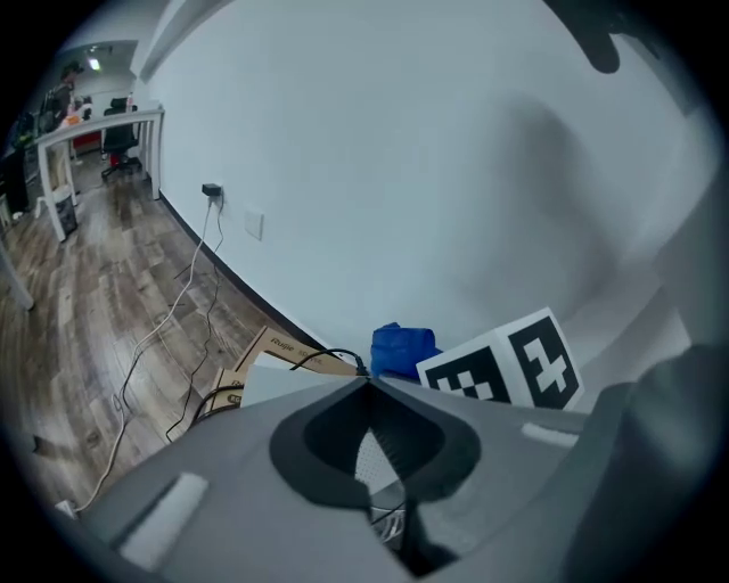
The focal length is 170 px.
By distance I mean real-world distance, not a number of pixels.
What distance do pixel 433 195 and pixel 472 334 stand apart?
0.323 metres

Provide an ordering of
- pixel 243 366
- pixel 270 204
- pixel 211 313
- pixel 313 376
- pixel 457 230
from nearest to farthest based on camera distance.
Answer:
pixel 313 376
pixel 457 230
pixel 243 366
pixel 270 204
pixel 211 313

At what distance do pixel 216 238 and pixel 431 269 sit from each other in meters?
0.855

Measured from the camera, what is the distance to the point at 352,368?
49.5 cm

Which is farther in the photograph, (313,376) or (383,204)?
(383,204)

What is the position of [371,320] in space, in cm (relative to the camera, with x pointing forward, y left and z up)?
(47.1, -1.4, -7.8)

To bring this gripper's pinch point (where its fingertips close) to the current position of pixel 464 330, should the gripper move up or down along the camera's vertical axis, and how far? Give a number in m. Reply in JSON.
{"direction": "down", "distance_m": 0.039}

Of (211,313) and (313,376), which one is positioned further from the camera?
(211,313)

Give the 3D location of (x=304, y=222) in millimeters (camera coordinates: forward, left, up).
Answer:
(406, 158, 179)

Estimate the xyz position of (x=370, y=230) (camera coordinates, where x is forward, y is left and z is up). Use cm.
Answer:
(35.5, -0.8, 13.3)

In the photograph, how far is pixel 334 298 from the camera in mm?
486

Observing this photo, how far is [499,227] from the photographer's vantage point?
25.3cm

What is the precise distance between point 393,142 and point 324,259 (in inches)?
12.04

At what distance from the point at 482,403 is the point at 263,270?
662mm

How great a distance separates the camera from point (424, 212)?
11.72 inches

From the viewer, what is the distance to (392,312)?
43.2 cm

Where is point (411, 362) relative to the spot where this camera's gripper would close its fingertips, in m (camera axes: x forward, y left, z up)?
(0.076, -0.043, -0.027)

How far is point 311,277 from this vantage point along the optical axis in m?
0.482

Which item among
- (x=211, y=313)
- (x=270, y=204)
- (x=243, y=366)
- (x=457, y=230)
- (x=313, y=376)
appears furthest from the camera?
(x=211, y=313)

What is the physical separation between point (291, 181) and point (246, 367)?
46.0cm

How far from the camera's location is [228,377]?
0.729 feet

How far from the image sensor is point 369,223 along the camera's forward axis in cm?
34.9

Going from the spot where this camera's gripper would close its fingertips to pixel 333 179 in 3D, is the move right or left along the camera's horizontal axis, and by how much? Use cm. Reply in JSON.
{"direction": "left", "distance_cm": 8.1}

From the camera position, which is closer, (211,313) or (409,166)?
(409,166)

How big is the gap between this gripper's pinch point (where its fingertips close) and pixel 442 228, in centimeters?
29.1

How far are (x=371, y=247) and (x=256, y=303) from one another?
589mm

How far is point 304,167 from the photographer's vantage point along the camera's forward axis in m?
0.336
